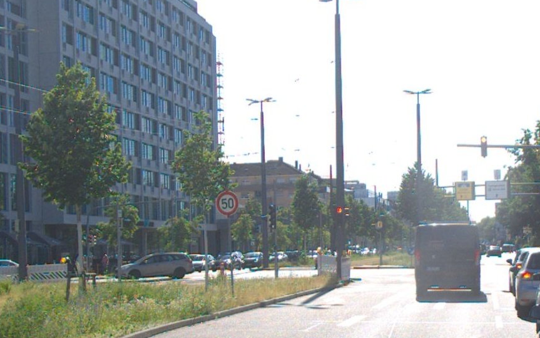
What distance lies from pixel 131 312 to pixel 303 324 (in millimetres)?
3460

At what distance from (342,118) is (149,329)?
28.7 meters

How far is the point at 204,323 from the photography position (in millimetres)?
20384

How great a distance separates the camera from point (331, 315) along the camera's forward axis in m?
22.7

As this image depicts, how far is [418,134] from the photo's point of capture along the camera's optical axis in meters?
74.8

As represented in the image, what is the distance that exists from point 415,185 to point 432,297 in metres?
50.7

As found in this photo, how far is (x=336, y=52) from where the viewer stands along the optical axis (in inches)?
1796

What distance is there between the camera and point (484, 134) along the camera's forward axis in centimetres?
4283

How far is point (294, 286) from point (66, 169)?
1214cm

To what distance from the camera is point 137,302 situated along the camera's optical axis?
68.7ft

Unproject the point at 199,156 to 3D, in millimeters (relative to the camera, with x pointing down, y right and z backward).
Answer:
(-380, -2250, -32679)

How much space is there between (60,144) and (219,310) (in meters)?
4.98

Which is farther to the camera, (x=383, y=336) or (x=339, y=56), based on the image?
(x=339, y=56)

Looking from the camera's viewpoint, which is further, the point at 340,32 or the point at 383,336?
the point at 340,32

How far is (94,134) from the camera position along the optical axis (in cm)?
2294

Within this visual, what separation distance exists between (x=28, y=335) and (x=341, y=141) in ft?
107

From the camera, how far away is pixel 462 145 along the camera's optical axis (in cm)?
4345

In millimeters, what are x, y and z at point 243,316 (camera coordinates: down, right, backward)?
(3128, -601, -22404)

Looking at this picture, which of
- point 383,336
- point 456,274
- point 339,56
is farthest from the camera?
point 339,56

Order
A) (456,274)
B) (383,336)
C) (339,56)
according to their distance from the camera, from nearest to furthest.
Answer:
(383,336), (456,274), (339,56)

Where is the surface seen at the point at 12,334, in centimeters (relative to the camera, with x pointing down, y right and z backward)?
(200, -326, -1282)

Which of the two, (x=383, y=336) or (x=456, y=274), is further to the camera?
(x=456, y=274)

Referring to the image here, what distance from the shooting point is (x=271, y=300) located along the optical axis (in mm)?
27027
